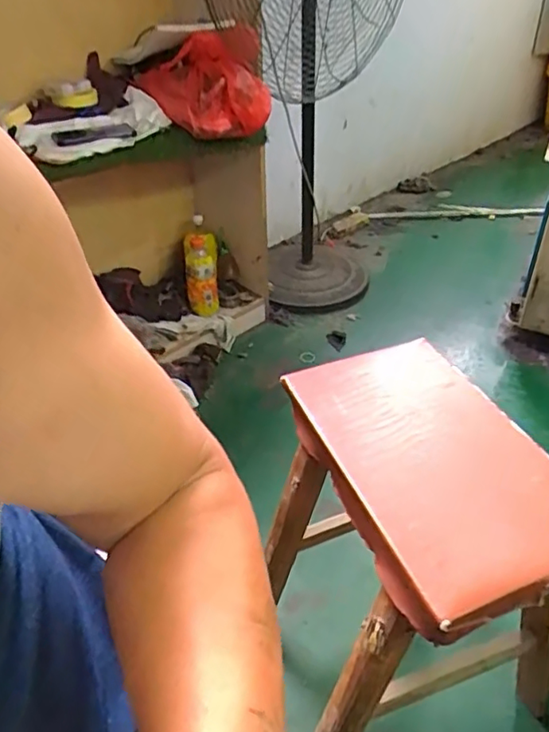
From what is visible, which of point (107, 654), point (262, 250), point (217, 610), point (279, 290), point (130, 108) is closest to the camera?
point (217, 610)

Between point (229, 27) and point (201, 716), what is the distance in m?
1.413

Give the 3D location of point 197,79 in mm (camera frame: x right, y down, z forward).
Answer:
(-171, -641, 1310)

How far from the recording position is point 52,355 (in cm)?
23.4

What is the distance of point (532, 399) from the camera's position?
5.157 feet

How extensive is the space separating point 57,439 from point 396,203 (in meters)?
2.666

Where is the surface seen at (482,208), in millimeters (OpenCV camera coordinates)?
(916, -692, 2581)

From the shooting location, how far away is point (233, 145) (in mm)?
1367

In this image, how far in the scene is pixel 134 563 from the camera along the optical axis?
292 millimetres

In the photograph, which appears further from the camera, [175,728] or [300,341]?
[300,341]

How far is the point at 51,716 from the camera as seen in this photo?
0.307 metres

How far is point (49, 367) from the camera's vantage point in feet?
0.767

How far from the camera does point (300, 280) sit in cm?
201.4

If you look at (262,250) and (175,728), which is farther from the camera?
(262,250)

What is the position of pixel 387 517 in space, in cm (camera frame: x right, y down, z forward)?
(11.4, 15.2, 58.8)

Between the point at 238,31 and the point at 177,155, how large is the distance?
0.983 feet

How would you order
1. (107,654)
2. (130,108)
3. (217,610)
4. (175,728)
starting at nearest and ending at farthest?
(175,728), (217,610), (107,654), (130,108)

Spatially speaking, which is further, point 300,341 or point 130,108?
point 300,341

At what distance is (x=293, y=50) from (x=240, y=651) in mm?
1536

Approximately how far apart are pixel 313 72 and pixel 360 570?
1183mm

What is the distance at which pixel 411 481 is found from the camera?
62.2 cm

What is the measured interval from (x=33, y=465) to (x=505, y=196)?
2688mm

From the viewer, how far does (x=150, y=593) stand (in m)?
0.275
